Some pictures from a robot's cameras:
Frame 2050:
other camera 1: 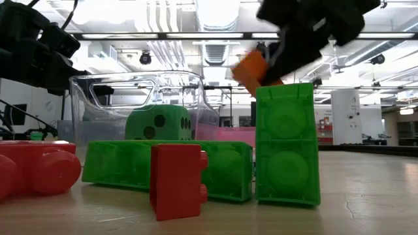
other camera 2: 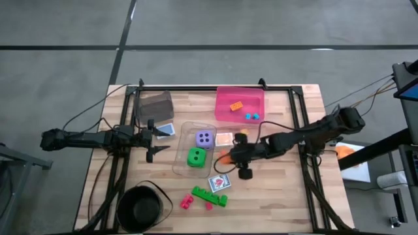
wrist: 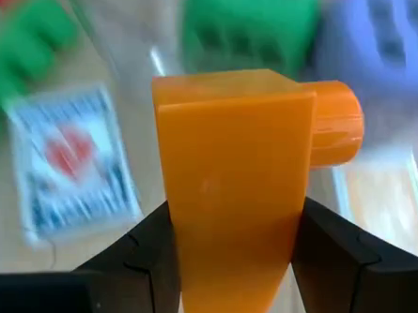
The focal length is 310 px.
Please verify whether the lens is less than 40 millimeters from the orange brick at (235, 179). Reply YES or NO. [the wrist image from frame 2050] NO
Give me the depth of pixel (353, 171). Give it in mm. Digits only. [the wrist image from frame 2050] 217
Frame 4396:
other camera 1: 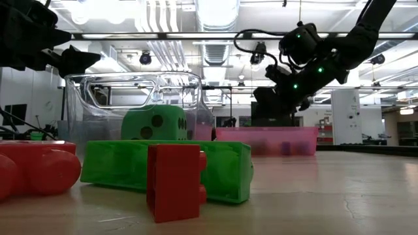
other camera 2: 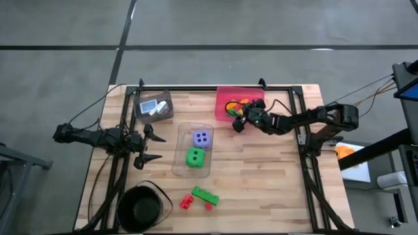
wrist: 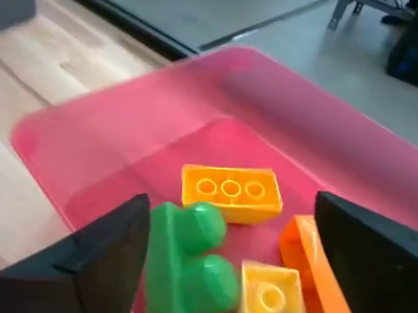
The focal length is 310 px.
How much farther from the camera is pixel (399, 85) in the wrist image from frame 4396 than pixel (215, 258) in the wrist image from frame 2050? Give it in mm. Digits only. 1976
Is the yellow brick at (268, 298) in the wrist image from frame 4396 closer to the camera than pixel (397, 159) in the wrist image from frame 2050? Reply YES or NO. YES
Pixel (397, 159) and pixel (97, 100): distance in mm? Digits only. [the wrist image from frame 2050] 224
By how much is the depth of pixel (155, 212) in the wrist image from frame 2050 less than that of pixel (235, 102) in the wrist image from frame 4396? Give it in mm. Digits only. 188
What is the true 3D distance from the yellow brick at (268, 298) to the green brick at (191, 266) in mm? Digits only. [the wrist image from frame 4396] 44
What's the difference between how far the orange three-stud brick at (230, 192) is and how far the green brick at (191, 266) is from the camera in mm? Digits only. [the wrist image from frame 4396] 53
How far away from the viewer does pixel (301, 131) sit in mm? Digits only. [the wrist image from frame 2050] 75
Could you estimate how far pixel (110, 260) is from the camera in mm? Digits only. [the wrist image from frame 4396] 73
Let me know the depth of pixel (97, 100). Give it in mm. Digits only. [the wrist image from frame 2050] 219
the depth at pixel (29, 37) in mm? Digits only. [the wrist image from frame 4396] 330
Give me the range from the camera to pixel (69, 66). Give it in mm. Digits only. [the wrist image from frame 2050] 243
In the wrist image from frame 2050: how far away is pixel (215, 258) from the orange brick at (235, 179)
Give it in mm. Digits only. 29
